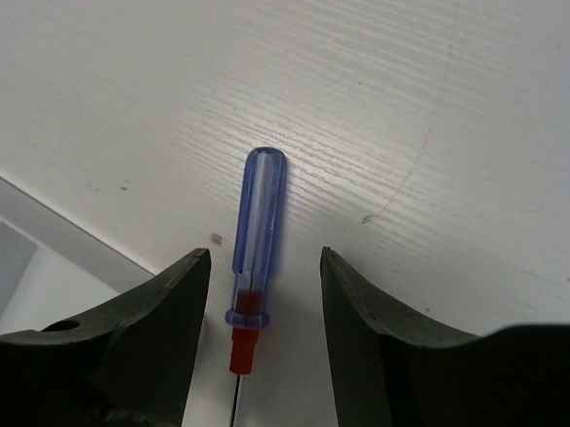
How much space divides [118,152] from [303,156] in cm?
9.5

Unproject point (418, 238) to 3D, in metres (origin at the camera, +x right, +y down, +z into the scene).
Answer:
(0.061, 0.011, 0.176)

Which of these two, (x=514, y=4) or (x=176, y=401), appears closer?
(x=176, y=401)

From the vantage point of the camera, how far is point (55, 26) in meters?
0.200

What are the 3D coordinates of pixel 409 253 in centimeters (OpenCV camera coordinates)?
(5.7, 1.9, 17.7)

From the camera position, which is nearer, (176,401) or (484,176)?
(176,401)

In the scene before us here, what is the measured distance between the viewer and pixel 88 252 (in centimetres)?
17.5

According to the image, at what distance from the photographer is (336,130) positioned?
0.594ft

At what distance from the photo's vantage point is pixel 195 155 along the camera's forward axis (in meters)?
0.190

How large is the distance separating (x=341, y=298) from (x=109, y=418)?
5.9cm

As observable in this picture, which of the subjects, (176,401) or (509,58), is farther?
(509,58)

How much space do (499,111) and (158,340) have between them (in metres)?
0.169

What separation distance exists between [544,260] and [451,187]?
0.169 feet

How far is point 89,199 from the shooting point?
0.647 feet

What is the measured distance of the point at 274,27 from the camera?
0.607ft

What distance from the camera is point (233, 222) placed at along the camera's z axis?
18.7 cm

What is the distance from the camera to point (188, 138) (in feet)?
0.624

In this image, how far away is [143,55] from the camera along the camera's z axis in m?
0.193

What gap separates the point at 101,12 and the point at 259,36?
0.280 feet

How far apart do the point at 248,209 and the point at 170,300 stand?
3.25 inches

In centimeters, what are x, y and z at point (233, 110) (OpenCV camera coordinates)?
(-2.5, -5.0, 18.7)
